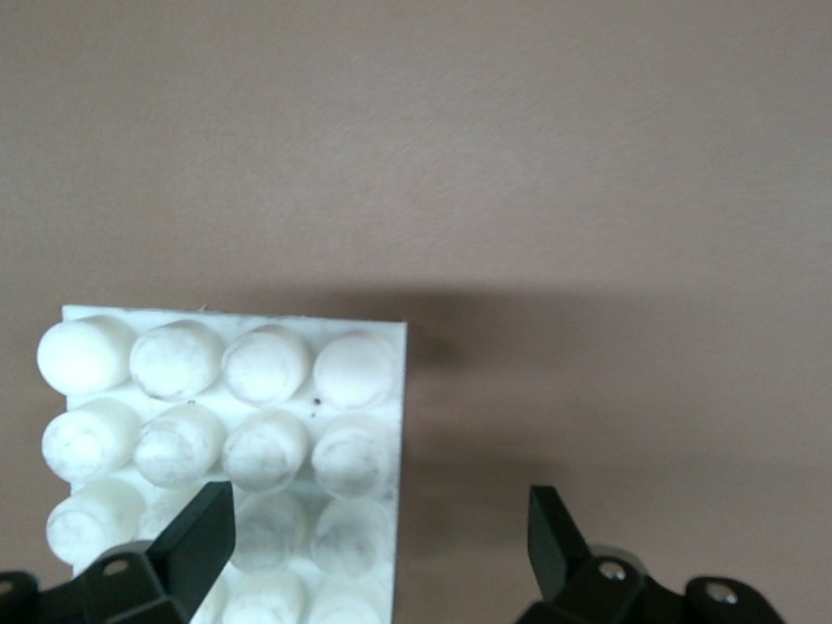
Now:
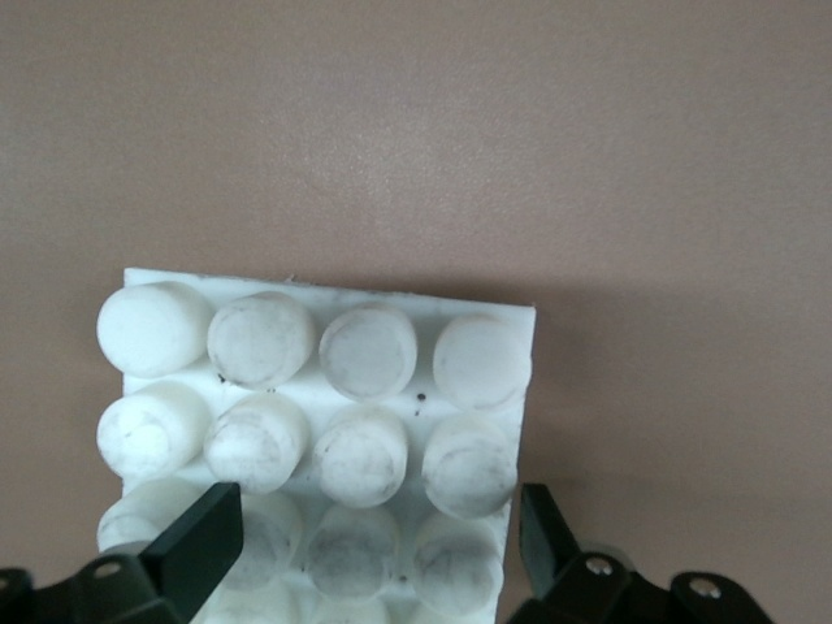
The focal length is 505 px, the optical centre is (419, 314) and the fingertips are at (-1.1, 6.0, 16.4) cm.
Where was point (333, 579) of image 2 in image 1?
[243, 555]
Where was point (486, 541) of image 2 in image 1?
[367, 516]
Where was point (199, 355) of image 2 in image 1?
[127, 376]
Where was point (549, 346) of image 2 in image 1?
[424, 352]
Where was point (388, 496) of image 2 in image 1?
[285, 483]
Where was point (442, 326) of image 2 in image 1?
[326, 342]
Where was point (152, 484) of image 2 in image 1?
[90, 484]
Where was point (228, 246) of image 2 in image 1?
[152, 283]
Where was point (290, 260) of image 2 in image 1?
[204, 293]
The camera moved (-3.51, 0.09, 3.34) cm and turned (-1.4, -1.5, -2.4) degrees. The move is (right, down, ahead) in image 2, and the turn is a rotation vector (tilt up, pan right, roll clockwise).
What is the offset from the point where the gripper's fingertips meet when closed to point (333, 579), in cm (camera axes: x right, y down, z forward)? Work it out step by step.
Match in image 1: (243, 555)
Lens distortion: small
With the camera's turn undone = (243, 555) rotated by (1.4, 1.5, 2.4) degrees = (250, 531)
Shift in x = 250 - 333 = -83 px
Pixels from centre = 250 - 419 = -169 px
Depth = (focal length * move right - pixels from centre * move ahead) / shift = (505 * (-3.51) - (-169) * 3.34) / (-83) = (-1772.55 - (-564.46)) / (-83) = -1208.09 / (-83) = 14.6 cm
Right of the camera = (x - centre x) * depth / focal length = (333 - 419) * 14.6 / 505 = -2.5 cm
Down from the camera = (y - centre y) * depth / focal length = (579 - 314) * 14.6 / 505 = 7.7 cm
Offset = (right, down, depth) - fingertips = (-2.5, 7.7, 14.6) - (-1.1, 6.0, 16.4) = (-1.4, 1.7, -1.8) cm
Between the fingers? maybe
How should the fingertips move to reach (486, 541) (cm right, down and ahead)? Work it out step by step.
Match in image 1: (367, 516)
Lens distortion: small
With the camera's turn undone = (367, 516) rotated by (1.4, 1.5, 2.4) degrees = (373, 499)
Shift in x = 373 - 486 = -113 px
Pixels from centre = 373 - 419 = -46 px
Depth = (focal length * move right - pixels from centre * move ahead) / shift = (505 * (-3.51) - (-46) * 3.34) / (-113) = (-1772.55 - (-153.64)) / (-113) = -1618.91 / (-113) = 14.3 cm
Right of the camera = (x - centre x) * depth / focal length = (486 - 419) * 14.3 / 505 = 1.9 cm
Down from the camera = (y - centre y) * depth / focal length = (541 - 314) * 14.3 / 505 = 6.4 cm
Offset = (right, down, depth) - fingertips = (1.9, 6.4, 14.3) - (-1.1, 6.0, 16.4) = (3.0, 0.4, -2.1) cm
Between the fingers? maybe
